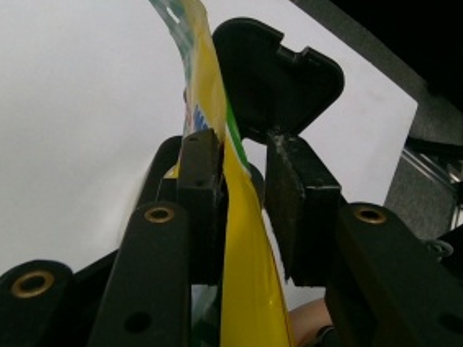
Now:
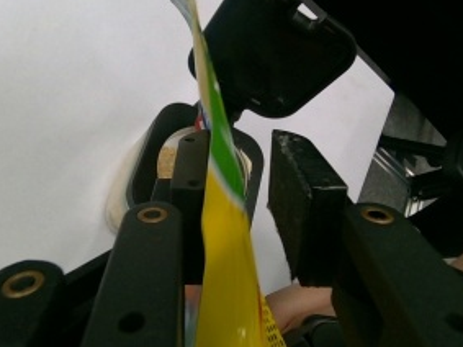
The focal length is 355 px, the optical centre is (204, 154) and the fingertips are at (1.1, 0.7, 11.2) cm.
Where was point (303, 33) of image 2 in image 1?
[289, 66]
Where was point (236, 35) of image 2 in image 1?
[226, 70]
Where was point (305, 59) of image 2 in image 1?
[294, 90]
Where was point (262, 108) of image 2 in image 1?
[261, 136]
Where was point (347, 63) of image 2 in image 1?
[337, 91]
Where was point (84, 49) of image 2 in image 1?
[96, 85]
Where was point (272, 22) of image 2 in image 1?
[257, 57]
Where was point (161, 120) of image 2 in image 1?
[165, 149]
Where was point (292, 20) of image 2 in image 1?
[276, 54]
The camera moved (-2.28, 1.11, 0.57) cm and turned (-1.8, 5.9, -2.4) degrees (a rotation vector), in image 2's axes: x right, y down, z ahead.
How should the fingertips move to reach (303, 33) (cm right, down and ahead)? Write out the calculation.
Match in image 1: (289, 66)
Lens distortion: small
Corrected for the turn = (289, 66) rotated by (1.8, -5.9, 2.4) degrees = (255, 59)
Disparity in x = 255 - 303 = -48 px
Pixels from centre = 255 - 204 = 51 px
Depth = (focal length * move right - pixels from centre * move ahead) / disparity = (355 * (-2.28) - 51 * 0.57) / (-48) = (-809.4 - 29.07) / (-48) = -838.47 / (-48) = 17.5 cm
Right of the camera = (x - centre x) * depth / focal length = (303 - 204) * 17.5 / 355 = 4.9 cm
Down from the camera = (y - centre y) * depth / focal length = (33 - 154) * 17.5 / 355 = -6.0 cm
Offset = (right, down, depth) - fingertips = (4.9, -6.0, 17.5) - (1.1, 0.7, 11.2) = (3.8, -6.7, 6.3) cm
Would the fingertips close on that exact spot? no
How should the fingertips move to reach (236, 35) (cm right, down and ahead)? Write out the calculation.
Match in image 1: (226, 70)
Lens distortion: small
Corrected for the turn = (226, 70) rotated by (1.8, -5.9, 2.4) degrees = (193, 59)
Disparity in x = 193 - 236 = -43 px
Pixels from centre = 193 - 204 = -11 px
Depth = (focal length * move right - pixels from centre * move ahead) / disparity = (355 * (-2.28) - (-11) * 0.57) / (-43) = (-809.4 - (-6.27)) / (-43) = -803.13 / (-43) = 18.7 cm
Right of the camera = (x - centre x) * depth / focal length = (236 - 204) * 18.7 / 355 = 1.7 cm
Down from the camera = (y - centre y) * depth / focal length = (35 - 154) * 18.7 / 355 = -6.3 cm
Offset = (right, down, depth) - fingertips = (1.7, -6.3, 18.7) - (1.1, 0.7, 11.2) = (0.6, -7.0, 7.5) cm
Would the fingertips close on that exact spot? no
